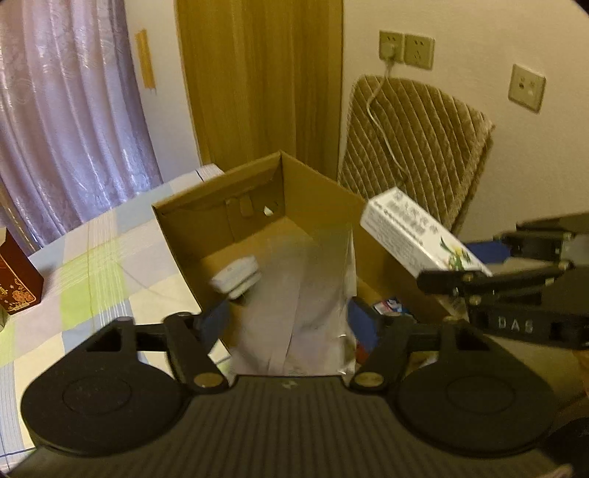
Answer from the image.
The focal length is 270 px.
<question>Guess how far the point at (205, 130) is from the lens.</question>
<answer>60.1 centimetres</answer>
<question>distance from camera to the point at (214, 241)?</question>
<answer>41.6 centimetres</answer>
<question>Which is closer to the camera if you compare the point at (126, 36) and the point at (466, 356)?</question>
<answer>the point at (466, 356)</answer>
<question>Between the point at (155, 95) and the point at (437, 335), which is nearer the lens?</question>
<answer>the point at (437, 335)</answer>
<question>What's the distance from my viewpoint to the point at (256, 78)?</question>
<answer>60.0 centimetres</answer>
